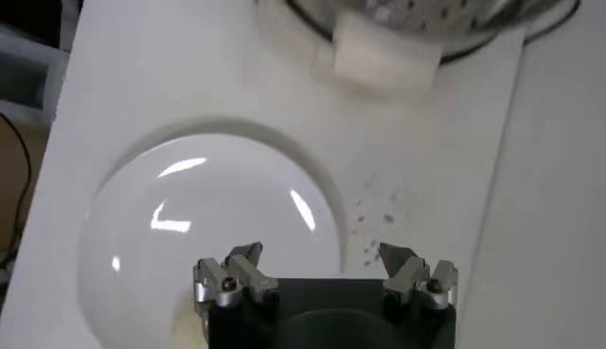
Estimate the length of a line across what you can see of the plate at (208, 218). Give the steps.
Physical span ≈ 29.5 cm
Edges: (79, 273), (314, 184)
Span in pixels = √((314 - 79)² + (273 - 184)²) = 251 px
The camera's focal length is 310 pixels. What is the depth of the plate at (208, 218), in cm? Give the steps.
Distance = focal length · physical span / span in pixels = 310 · 29.5 / 251 = 36.4 cm
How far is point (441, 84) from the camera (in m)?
0.462
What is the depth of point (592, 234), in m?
0.329
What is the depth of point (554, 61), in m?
0.431
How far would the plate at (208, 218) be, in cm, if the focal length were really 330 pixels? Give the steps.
Distance = focal length · physical span / span in pixels = 330 · 29.5 / 251 = 38.8 cm
